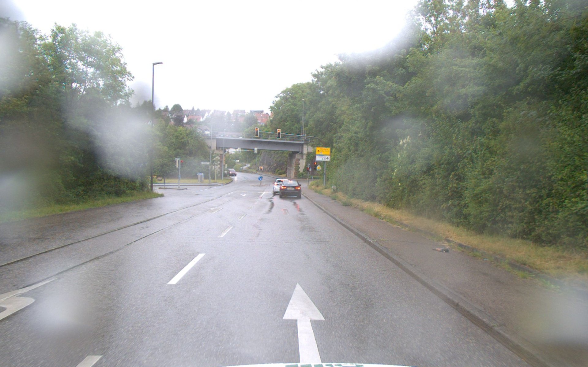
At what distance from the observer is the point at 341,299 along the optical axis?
254 inches

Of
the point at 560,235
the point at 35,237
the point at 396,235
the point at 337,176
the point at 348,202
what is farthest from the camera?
the point at 337,176

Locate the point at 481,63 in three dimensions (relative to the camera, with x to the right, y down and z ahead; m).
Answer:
(5.26, -3.21, 14.22)

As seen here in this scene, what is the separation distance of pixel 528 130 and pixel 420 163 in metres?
7.44

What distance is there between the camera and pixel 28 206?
20.1 metres

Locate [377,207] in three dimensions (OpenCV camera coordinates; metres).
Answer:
(4.08, 1.35, 25.63)

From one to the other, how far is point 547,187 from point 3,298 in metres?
10.2

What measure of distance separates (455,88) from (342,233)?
7.70 metres

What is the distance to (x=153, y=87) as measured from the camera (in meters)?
39.0

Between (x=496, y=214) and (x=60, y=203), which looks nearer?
(x=496, y=214)

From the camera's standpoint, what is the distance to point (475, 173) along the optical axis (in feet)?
44.9

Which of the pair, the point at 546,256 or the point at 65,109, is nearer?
the point at 546,256

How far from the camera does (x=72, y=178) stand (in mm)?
23967

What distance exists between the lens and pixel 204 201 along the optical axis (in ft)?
105

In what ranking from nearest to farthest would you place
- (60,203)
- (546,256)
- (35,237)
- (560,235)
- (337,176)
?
(546,256) < (560,235) < (35,237) < (60,203) < (337,176)

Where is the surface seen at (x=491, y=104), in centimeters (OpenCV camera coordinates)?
(614, -231, 1573)

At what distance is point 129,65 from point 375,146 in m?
14.7

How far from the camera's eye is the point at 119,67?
23.8 meters

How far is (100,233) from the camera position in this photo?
1336 cm

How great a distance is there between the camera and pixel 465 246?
39.7 feet

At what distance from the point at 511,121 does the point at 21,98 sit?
2055cm

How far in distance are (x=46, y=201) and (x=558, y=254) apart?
19402 mm

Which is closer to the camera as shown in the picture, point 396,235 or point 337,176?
point 396,235
